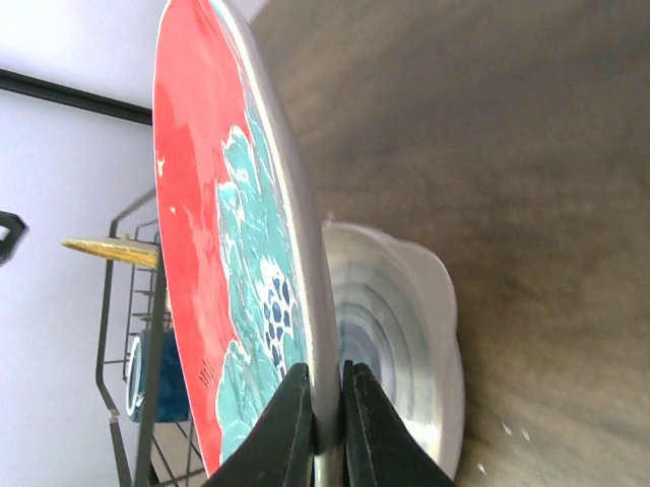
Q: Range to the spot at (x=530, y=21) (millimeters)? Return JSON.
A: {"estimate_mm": 184}
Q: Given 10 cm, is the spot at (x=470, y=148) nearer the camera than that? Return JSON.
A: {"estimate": false}
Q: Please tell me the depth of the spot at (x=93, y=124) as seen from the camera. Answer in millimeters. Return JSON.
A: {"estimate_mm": 813}
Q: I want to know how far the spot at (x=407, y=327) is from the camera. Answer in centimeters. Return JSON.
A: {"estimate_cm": 22.1}
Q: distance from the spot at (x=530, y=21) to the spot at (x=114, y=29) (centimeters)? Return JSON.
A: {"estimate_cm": 58.8}
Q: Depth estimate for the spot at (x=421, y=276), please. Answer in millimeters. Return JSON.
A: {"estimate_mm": 216}
